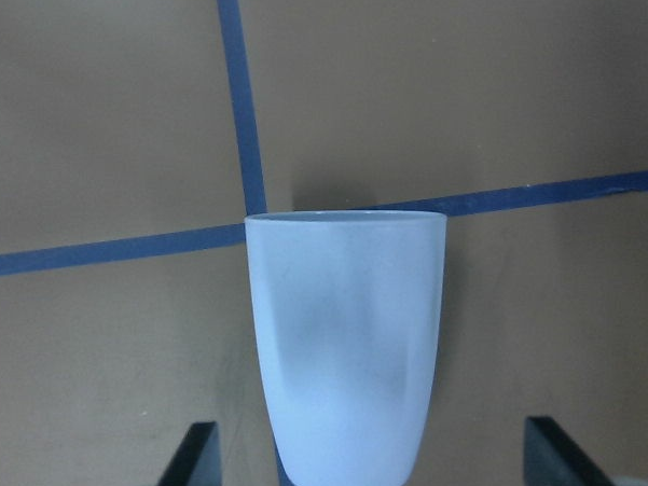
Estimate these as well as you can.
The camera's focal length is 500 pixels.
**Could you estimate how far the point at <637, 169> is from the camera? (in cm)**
23.3 centimeters

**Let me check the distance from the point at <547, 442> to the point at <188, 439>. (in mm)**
94 millimeters

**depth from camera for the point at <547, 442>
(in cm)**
12.8 centimeters

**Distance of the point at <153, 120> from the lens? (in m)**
0.237 meters

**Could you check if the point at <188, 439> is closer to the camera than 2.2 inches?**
no

